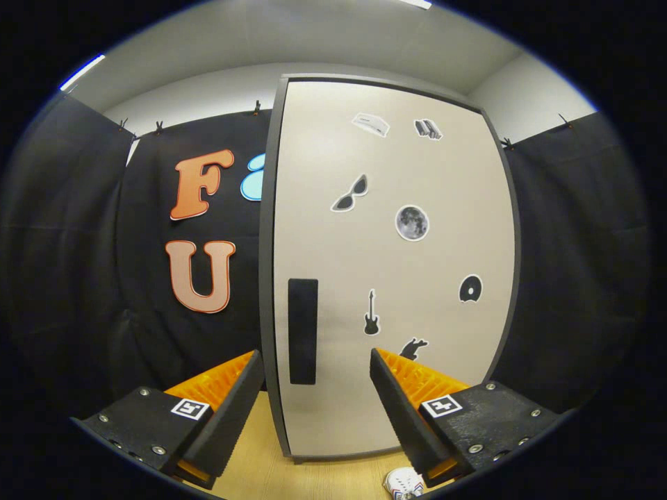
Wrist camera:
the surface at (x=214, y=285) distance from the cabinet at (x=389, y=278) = 659 mm.
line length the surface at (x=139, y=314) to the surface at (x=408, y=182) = 1060 mm.
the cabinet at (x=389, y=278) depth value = 254 mm.
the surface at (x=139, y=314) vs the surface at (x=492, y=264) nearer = The surface at (x=492, y=264).
